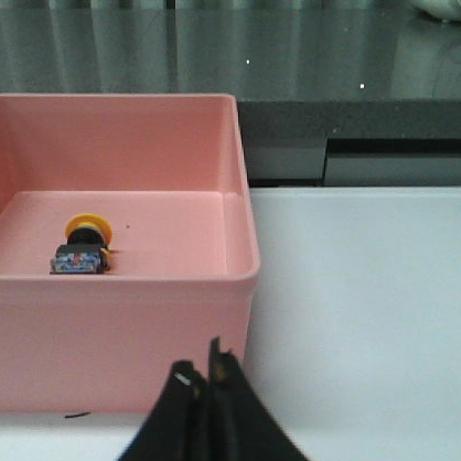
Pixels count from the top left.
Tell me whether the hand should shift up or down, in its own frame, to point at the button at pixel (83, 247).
down

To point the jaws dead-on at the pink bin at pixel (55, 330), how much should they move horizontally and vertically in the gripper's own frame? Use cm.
left by 7.7, then down by 6.7

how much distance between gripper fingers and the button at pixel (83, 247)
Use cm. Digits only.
31.8

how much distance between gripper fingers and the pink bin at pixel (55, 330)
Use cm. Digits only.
18.4

